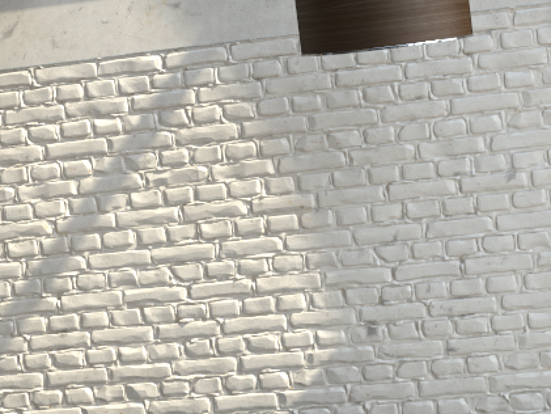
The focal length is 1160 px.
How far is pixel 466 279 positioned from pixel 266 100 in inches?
41.0

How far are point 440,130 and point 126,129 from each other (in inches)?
48.7

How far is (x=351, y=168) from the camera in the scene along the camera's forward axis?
459 centimetres

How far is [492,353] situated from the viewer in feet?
15.3

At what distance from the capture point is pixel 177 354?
476 cm

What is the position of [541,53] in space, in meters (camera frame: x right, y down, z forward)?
(1.01, -0.59, 4.45)

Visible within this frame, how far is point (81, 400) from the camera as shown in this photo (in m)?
4.83

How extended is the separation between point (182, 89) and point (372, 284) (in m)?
1.07

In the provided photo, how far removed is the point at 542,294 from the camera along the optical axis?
4.60 m

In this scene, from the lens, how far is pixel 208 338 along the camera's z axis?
4.74 m

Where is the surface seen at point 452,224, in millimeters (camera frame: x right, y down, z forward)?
(681, 63, 4586)

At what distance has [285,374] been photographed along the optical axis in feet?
15.6

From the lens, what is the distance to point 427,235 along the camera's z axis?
15.1 ft

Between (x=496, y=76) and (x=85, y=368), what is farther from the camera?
(x=85, y=368)

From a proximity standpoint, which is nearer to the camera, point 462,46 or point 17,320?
point 462,46

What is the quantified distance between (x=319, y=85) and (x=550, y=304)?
1215mm

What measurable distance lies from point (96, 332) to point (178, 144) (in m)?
0.84

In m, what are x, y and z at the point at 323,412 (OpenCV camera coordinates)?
(0.19, 0.80, 4.76)

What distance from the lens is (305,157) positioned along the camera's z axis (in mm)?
4588

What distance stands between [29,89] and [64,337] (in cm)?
102
